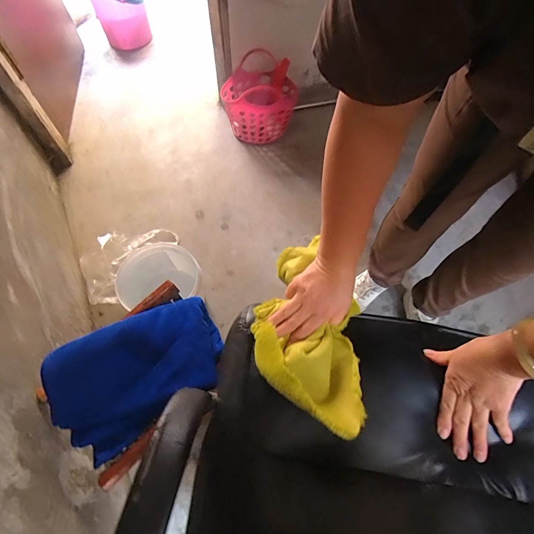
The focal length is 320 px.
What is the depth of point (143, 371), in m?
0.560
